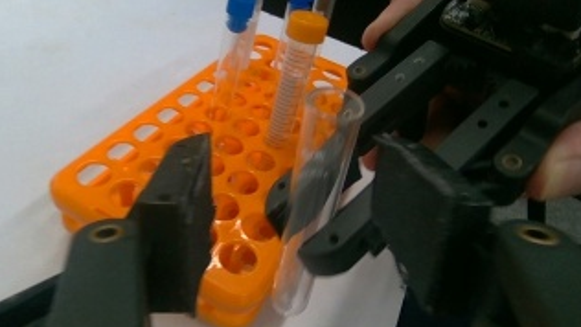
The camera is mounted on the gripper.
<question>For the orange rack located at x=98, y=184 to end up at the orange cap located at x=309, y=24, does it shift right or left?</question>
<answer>right</answer>
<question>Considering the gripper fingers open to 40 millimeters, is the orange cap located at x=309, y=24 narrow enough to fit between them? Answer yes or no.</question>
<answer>Yes</answer>
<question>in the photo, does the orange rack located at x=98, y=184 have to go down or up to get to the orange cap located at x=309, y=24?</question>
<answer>up</answer>
